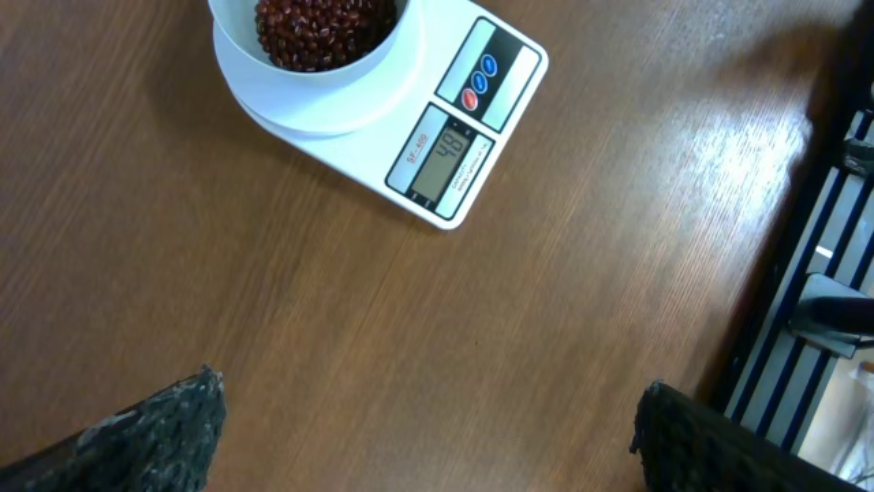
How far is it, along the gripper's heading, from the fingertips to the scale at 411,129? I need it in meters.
~0.248 m.
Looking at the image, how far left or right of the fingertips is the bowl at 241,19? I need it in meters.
Left 0.123 m.
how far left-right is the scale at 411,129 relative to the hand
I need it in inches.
Left 0.7 in.
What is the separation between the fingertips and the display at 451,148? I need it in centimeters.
~24.6 cm.
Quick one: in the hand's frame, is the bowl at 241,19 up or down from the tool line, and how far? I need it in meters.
Up 0.079 m.
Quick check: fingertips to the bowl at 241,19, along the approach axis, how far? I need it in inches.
~9.4 in.
